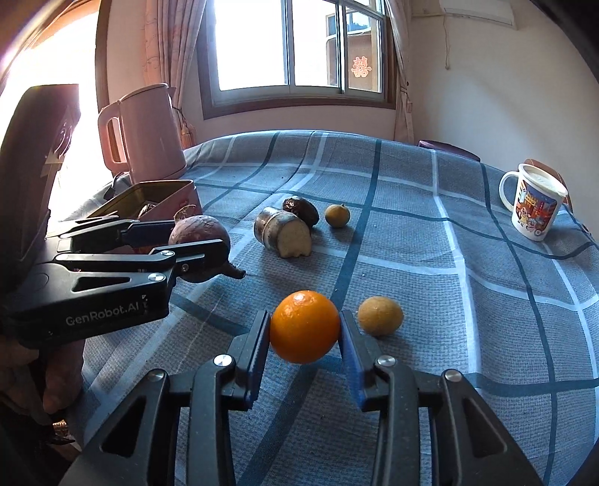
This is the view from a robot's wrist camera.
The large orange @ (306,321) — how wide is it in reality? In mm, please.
I'd put it at 33mm.
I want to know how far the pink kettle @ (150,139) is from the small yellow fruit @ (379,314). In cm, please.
Close to 50.7cm.
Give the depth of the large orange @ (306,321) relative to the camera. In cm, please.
I'd estimate 10.2cm.
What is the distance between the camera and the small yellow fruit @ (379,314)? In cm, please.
It's roughly 12.8cm from the lens.
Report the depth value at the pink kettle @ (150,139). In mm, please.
The depth is 352mm.
